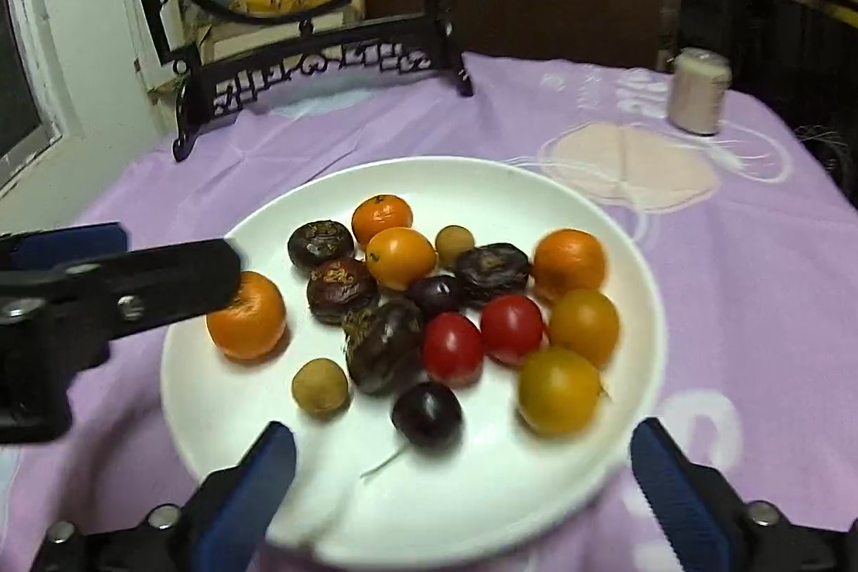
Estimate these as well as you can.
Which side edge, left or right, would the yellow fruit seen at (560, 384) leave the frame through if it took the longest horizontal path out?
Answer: left
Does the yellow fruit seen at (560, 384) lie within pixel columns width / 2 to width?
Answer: yes
